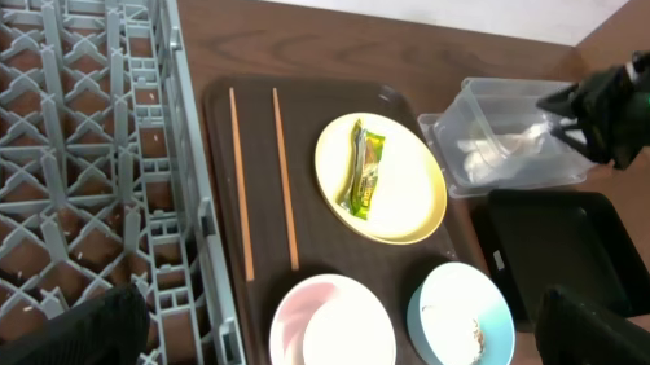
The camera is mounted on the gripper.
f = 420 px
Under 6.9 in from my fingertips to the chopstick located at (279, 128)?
no
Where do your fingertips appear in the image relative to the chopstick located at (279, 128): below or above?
below
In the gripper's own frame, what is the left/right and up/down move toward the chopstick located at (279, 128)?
left: 2.8 in / down: 4.8 in
